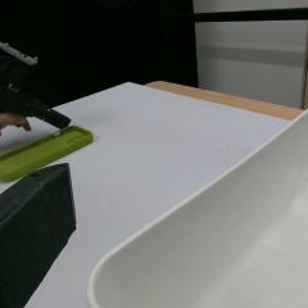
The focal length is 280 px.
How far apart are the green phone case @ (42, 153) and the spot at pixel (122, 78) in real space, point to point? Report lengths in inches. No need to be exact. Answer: Somewhere around 37 inches.
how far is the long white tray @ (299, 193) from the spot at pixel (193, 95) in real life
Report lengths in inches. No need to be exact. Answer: 17 inches or so.
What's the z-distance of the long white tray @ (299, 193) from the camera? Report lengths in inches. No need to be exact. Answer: 11 inches from the camera.
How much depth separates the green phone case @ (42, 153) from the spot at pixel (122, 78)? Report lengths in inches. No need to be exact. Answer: About 34 inches.
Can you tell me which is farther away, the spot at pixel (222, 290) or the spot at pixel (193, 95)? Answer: Farther: the spot at pixel (193, 95)
